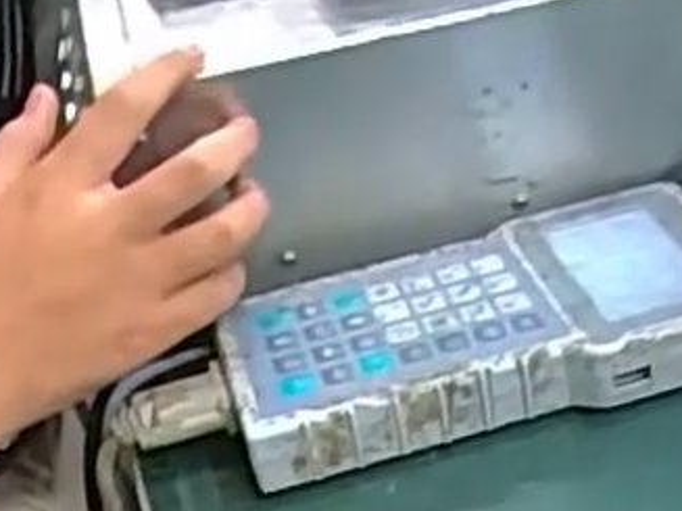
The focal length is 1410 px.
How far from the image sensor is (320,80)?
550mm

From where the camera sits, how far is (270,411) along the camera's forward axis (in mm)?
493

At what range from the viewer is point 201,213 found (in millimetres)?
519

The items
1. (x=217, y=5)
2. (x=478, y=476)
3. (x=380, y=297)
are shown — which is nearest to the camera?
(x=478, y=476)

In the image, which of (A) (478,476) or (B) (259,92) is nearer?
(A) (478,476)

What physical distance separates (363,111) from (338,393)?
0.409 ft

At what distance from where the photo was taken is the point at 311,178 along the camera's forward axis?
1.892ft

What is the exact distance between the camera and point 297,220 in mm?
584

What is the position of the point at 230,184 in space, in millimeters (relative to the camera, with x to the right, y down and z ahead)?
(-41, -26, 535)

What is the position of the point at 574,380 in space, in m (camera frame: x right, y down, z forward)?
(0.084, 0.045, 0.500)

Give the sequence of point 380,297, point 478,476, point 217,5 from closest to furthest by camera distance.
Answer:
1. point 478,476
2. point 380,297
3. point 217,5

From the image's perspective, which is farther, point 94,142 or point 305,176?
point 305,176

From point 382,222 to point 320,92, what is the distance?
0.064 metres

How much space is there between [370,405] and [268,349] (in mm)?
56

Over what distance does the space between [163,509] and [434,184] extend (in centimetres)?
17.6

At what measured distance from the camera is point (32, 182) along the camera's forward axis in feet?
1.662

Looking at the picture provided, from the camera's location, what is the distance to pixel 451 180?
1.923ft

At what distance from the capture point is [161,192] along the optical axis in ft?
1.653

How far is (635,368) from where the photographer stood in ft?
1.634

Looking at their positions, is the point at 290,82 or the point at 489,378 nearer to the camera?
the point at 489,378

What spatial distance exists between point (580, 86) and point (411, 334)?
0.136 m

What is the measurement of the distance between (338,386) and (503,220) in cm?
12.3

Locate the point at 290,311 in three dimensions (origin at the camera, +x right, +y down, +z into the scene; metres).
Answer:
(-0.019, 0.022, 0.544)
